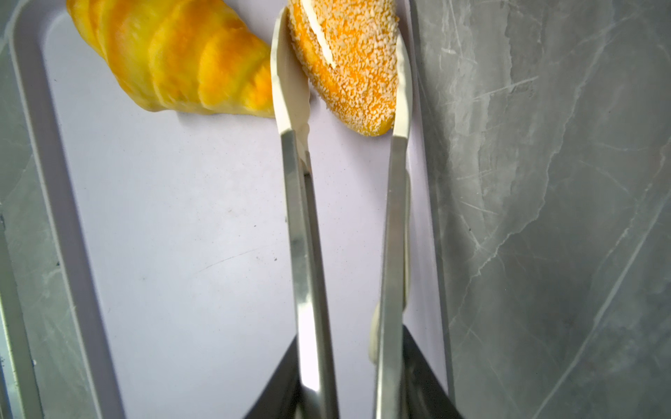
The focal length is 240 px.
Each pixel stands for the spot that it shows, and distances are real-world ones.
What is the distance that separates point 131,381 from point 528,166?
354 mm

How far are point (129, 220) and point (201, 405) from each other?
0.150m

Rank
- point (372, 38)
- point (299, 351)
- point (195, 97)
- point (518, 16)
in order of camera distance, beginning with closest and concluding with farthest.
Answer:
point (299, 351) → point (372, 38) → point (195, 97) → point (518, 16)

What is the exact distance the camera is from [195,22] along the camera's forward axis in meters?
0.129

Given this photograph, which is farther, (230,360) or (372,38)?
(230,360)

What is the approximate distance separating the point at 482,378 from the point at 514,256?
102 mm

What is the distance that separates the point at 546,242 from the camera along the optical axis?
0.624 ft

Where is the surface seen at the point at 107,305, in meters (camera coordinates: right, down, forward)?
(-0.190, 0.075, 0.183)

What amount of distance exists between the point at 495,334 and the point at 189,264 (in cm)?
25.2

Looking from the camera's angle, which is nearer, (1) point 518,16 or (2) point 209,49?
(2) point 209,49

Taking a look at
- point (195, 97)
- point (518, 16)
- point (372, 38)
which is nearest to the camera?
point (372, 38)

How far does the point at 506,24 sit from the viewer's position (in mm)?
175

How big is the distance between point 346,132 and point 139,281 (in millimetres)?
193

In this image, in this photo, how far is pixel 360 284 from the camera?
186 millimetres

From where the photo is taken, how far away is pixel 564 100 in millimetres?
181

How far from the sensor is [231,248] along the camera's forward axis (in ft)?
0.594

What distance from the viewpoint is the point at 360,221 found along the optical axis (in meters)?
0.182

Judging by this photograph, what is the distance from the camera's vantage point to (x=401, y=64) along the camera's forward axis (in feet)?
0.394

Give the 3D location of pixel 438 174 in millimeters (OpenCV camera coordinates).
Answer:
(67, -20, 183)

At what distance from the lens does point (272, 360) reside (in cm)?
19.0

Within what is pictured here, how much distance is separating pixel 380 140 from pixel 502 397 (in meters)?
0.229

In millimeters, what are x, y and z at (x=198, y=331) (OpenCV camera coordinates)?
(-121, 96, 186)
